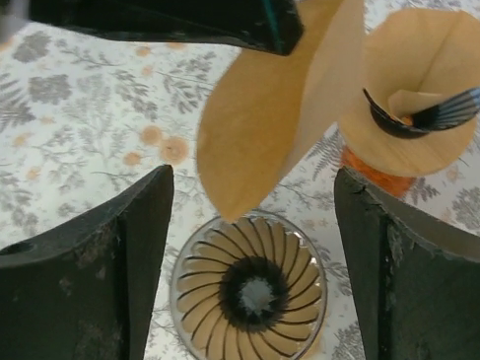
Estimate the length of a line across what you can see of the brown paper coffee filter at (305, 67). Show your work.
Physical size ≈ 9.8 cm
Edge pixels: (201, 180), (364, 6)
Size in pixels = √((364 - 201)² + (180 - 6)²) = 238 px
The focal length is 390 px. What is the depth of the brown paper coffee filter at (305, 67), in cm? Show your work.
Distance from the camera = focal length × physical size / size in pixels = 390 × 9.8 / 238 = 16.1 cm
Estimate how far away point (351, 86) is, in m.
0.162
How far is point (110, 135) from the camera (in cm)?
51.4
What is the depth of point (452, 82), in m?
0.300
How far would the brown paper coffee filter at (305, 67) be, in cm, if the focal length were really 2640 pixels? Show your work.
Distance from the camera = focal length × physical size / size in pixels = 2640 × 9.8 / 238 = 108.7 cm
